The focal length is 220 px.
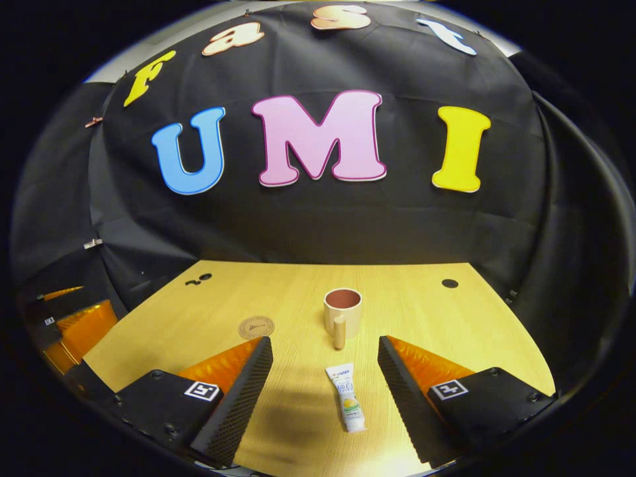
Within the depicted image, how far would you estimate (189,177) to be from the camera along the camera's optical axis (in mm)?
588

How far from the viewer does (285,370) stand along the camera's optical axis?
0.33 meters

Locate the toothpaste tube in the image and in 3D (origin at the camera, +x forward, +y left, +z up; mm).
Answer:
[348, 396], at (241, -45, -276)

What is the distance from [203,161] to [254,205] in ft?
0.78

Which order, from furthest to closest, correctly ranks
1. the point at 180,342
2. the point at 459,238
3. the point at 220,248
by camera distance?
the point at 220,248
the point at 459,238
the point at 180,342

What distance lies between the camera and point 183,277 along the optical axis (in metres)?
0.73

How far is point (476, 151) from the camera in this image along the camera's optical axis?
1.468ft

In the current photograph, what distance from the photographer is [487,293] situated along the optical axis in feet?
1.50

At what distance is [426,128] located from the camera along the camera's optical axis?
1.497ft

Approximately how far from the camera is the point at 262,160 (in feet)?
1.82

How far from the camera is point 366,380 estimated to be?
0.29 metres

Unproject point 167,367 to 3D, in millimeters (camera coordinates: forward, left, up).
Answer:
(308, 352, -332)

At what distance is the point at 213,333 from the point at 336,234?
484mm

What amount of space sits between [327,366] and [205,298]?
45.7 centimetres

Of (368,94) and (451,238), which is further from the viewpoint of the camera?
(451,238)

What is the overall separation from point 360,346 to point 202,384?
0.39 meters

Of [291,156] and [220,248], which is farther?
[220,248]

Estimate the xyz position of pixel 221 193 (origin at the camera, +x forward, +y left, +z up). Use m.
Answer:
(0.628, 0.312, 0.166)
